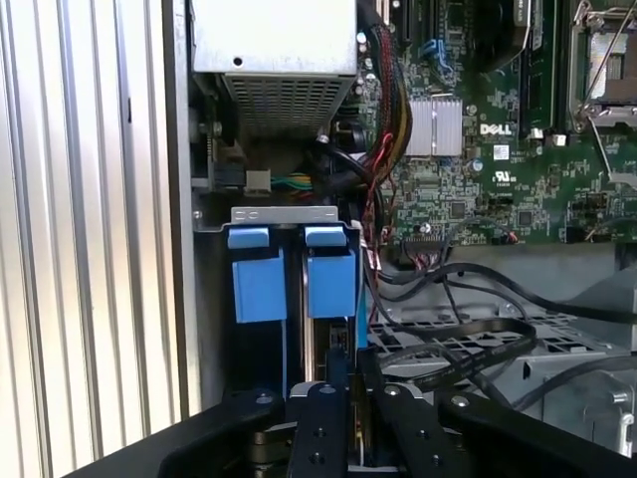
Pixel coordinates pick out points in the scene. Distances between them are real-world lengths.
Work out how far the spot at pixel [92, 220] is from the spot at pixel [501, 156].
323 millimeters

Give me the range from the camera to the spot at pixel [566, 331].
287 millimeters

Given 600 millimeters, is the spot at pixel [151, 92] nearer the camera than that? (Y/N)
Y

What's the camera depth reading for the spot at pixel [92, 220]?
299 millimeters

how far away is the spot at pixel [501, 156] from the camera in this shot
313 millimeters

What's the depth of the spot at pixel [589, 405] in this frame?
207 millimeters

